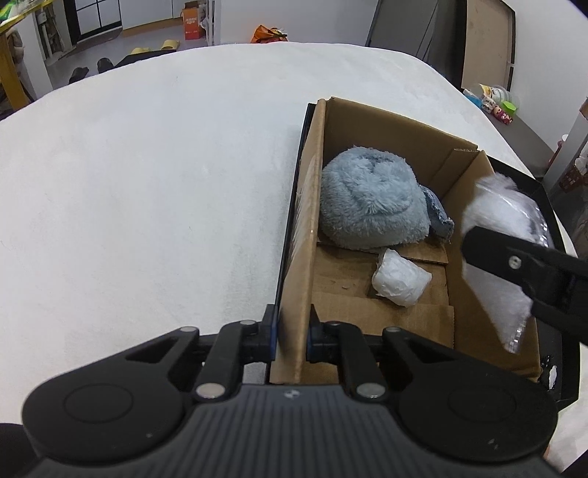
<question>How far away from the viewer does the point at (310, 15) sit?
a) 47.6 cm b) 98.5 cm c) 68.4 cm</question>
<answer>b) 98.5 cm</answer>
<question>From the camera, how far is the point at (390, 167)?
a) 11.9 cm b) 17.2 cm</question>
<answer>b) 17.2 cm</answer>
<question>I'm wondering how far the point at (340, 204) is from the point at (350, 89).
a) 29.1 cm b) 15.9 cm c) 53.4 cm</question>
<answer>a) 29.1 cm</answer>
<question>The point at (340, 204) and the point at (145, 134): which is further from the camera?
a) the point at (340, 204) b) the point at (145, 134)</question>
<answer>b) the point at (145, 134)</answer>
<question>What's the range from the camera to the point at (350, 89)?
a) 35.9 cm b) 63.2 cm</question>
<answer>a) 35.9 cm</answer>
